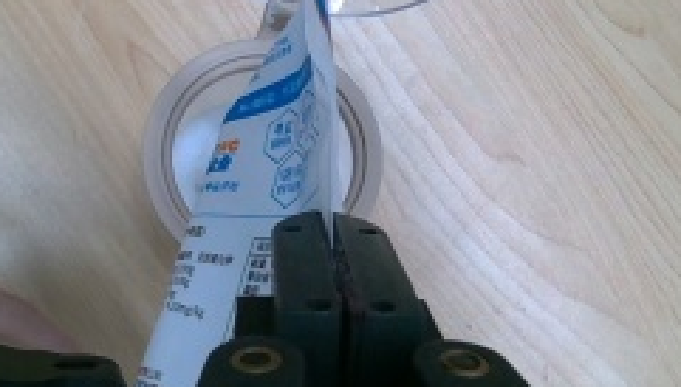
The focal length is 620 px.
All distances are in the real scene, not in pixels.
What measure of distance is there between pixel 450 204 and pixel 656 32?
0.145 m

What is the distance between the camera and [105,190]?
276 mm

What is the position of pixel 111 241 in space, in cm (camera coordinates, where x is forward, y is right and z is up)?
(27.4, -10.6, -2.2)

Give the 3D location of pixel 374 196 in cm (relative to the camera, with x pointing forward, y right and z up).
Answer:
(20.8, 1.1, -0.1)

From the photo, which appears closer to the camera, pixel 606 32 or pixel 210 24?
pixel 210 24

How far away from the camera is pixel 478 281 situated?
1.016 ft

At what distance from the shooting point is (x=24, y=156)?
0.270 meters

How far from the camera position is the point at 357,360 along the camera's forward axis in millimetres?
82

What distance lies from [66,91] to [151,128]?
111 millimetres

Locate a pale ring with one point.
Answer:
(168,142)

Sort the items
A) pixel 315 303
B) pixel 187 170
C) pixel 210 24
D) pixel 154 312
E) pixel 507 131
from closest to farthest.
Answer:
pixel 315 303 → pixel 187 170 → pixel 154 312 → pixel 210 24 → pixel 507 131

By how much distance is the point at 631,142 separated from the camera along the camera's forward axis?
335 mm

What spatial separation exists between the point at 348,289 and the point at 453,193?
229mm

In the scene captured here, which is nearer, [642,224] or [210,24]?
[210,24]

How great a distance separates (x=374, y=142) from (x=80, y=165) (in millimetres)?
147

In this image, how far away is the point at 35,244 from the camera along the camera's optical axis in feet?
0.877

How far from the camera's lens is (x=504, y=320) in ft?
1.018

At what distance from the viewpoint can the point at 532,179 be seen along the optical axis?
32.1 cm
